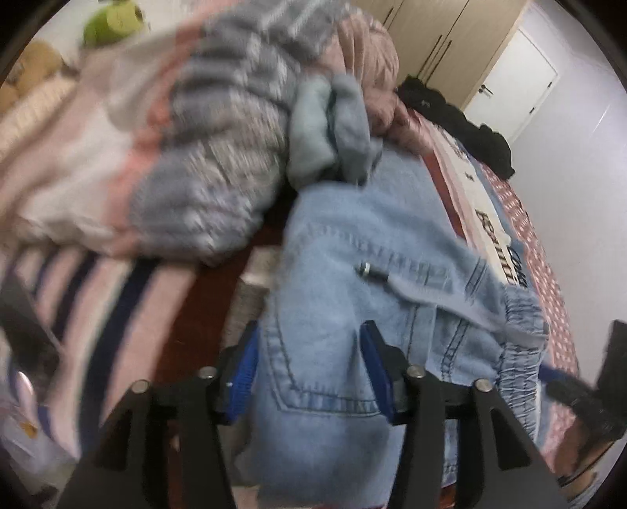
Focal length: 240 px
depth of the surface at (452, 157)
around 629 mm

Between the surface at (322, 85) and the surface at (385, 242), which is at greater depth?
the surface at (322, 85)

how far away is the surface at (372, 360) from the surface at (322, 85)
around 262 mm

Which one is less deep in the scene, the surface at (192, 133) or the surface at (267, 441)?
the surface at (267, 441)

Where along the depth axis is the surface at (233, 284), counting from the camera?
around 198 mm

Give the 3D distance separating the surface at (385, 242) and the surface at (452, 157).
around 705 mm

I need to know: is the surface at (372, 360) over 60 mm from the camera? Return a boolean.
true

